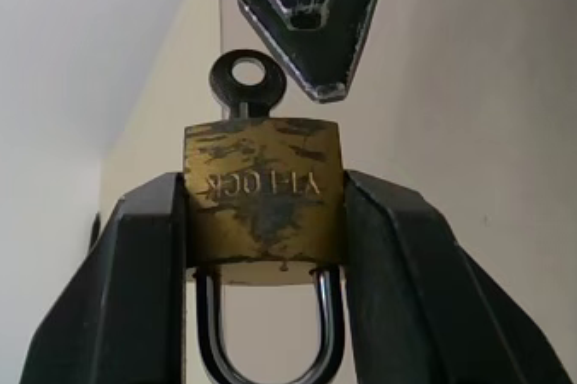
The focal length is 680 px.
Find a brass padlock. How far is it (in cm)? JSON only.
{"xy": [262, 176], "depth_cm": 9.5}
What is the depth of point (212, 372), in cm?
9.1
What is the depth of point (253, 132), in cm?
9.8
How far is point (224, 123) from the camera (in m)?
0.100
